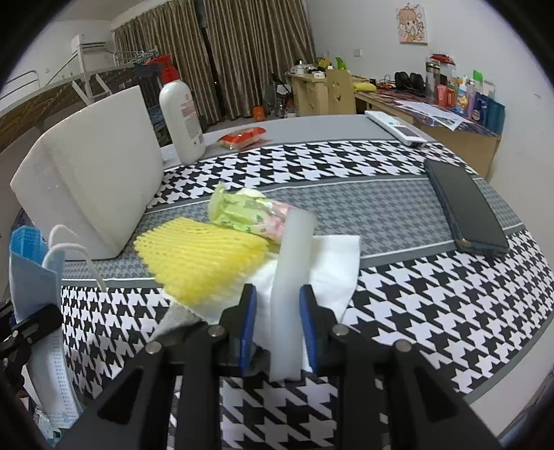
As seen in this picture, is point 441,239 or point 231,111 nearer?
point 441,239

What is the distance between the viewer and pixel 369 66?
4.282 ft

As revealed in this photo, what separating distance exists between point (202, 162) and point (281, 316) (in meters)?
0.291

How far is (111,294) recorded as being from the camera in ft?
0.510

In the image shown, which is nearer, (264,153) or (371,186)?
(371,186)

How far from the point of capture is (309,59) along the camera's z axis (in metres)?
2.572

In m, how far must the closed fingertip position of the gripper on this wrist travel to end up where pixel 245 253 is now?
0.033

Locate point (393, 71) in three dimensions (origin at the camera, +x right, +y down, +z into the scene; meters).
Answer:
(0.856, -1.217, 1.031)

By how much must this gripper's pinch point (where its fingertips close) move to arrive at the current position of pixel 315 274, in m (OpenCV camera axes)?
(0.024, -0.011, 0.007)

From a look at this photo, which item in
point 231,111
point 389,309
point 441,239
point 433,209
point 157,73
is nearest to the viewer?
point 389,309

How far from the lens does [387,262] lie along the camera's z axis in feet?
0.480

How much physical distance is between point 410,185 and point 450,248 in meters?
0.099

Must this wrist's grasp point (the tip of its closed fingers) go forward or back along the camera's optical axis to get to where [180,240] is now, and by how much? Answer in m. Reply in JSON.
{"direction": "forward", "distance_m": 0.022}

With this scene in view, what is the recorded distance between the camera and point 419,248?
0.492 ft

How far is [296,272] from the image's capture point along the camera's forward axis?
0.420ft

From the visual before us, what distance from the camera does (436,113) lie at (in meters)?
0.476

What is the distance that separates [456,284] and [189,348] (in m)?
0.182

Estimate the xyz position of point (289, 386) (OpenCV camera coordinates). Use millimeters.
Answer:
(7, 85, 98)

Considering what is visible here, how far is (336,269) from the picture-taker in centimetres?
14.0

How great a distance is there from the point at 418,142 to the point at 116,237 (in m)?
0.452

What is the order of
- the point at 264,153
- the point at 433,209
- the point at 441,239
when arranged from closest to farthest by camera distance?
the point at 441,239, the point at 433,209, the point at 264,153

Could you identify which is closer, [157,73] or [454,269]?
[454,269]

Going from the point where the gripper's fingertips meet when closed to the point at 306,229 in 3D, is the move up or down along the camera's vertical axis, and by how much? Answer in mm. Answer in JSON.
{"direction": "up", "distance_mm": 41}

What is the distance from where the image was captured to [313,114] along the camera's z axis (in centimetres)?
170.1

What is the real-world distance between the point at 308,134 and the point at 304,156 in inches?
3.68

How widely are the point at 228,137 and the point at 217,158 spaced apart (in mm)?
46

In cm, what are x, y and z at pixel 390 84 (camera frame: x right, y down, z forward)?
(65.0, -86.5, 85.5)
